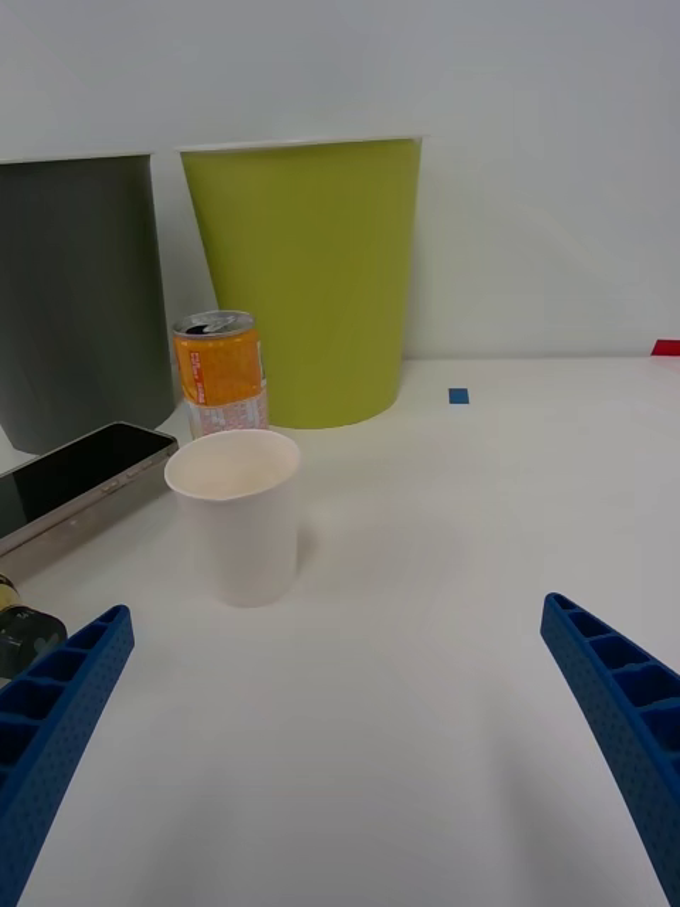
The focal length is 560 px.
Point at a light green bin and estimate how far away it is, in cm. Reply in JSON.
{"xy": [313, 277], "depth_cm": 42.4}
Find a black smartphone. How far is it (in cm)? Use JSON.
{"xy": [78, 475], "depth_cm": 37.2}
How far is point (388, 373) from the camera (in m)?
0.508
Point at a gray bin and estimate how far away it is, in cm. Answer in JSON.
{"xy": [74, 291], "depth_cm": 41.5}
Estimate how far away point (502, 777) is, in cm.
22.4
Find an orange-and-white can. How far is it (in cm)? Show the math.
Position in the image: (221, 376)
Opposite edges: (180, 378), (261, 366)
Apparent size = √((261 − 180)² + (378 − 366)²) = 82 px
Real size ≈ 5.0 cm
Depth = focal length × real size ÷ apparent size = 560 × 5.0 ÷ 82 = 34.1 cm
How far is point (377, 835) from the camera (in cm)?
20.8
